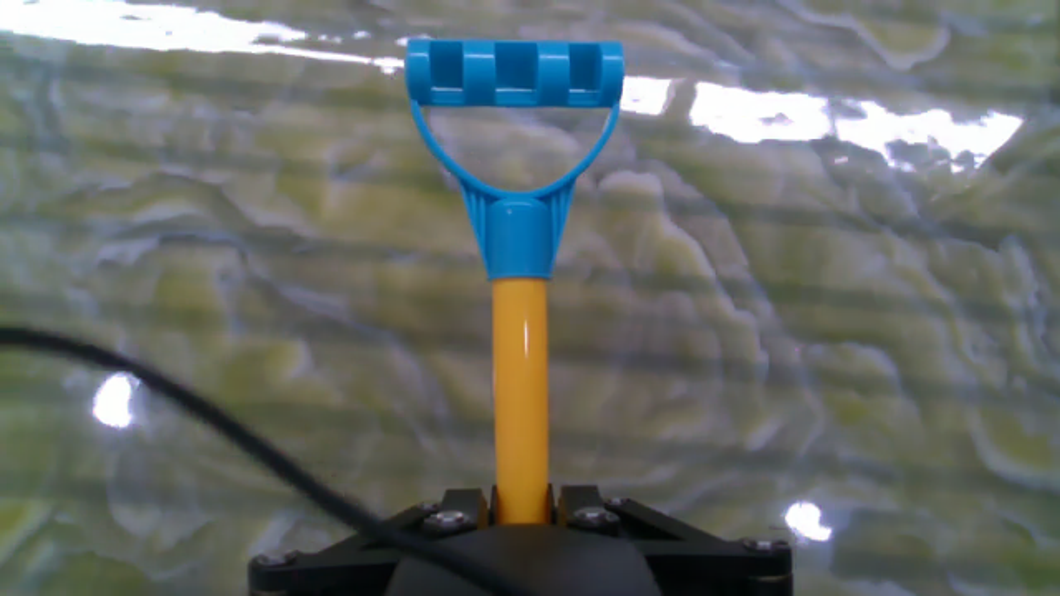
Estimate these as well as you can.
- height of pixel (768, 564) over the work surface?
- approximately 22.0 centimetres
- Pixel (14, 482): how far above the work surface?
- approximately 0.0 centimetres
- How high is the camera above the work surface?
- approximately 34.8 centimetres
